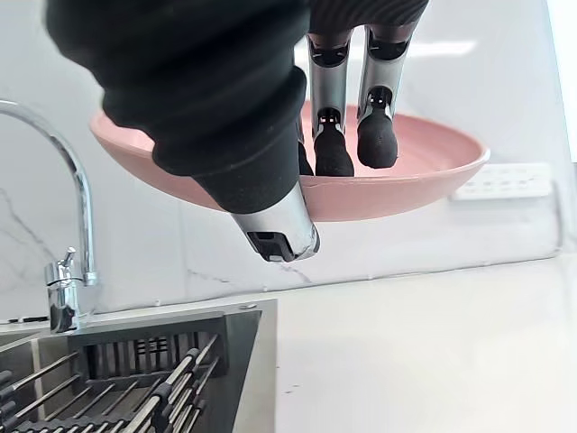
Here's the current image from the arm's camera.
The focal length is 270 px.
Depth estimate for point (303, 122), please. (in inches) 10.6 in.
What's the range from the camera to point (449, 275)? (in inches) 19.9 in.
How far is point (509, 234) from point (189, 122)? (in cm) 69.0 cm.
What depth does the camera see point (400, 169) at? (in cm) 20.9 cm.
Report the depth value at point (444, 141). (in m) 0.208 m.
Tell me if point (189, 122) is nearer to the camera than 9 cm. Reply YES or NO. YES.
